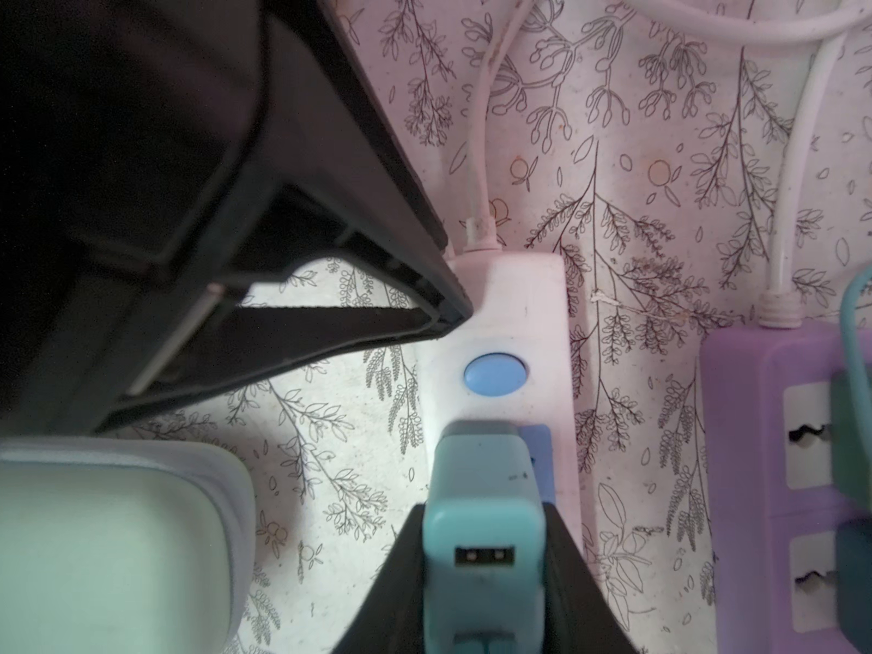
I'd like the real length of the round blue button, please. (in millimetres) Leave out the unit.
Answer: 20
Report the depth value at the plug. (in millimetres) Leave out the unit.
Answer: 75
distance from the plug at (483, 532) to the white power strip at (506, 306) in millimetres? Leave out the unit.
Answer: 61
